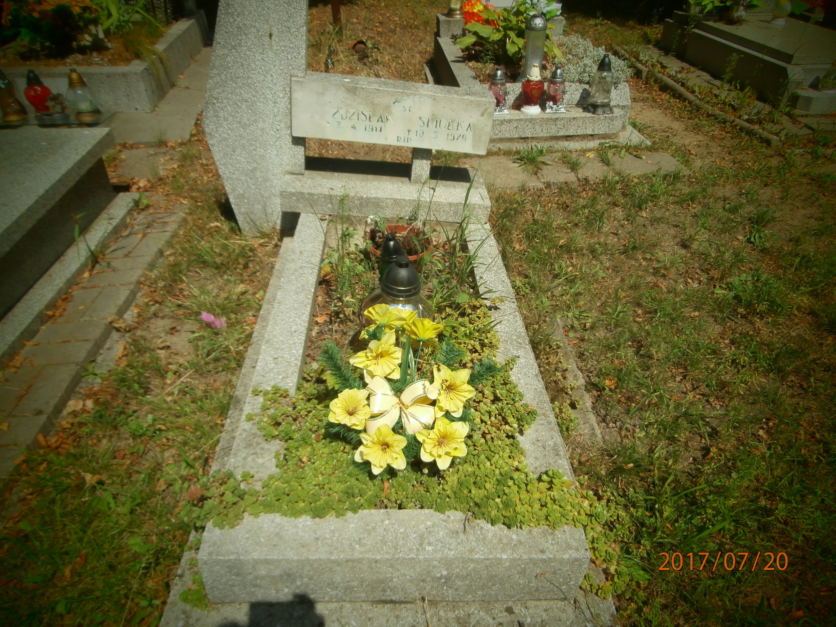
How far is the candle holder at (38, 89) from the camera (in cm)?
362.1
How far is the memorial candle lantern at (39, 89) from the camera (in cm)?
362.1
